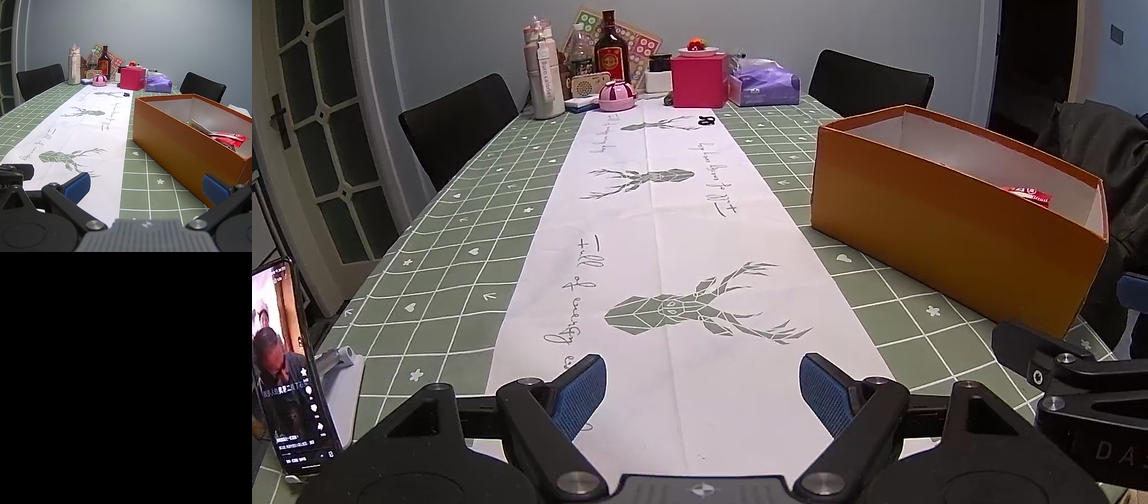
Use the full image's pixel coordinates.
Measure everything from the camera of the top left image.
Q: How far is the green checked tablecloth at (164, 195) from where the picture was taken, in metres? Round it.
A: 0.29 m.
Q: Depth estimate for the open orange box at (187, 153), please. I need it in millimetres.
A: 286 mm.
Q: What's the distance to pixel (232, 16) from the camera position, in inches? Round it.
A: 38 in.
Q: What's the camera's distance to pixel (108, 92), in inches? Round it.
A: 35 in.
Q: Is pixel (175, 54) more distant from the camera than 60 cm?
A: Yes.
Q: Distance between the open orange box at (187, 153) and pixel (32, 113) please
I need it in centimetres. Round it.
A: 59 cm.
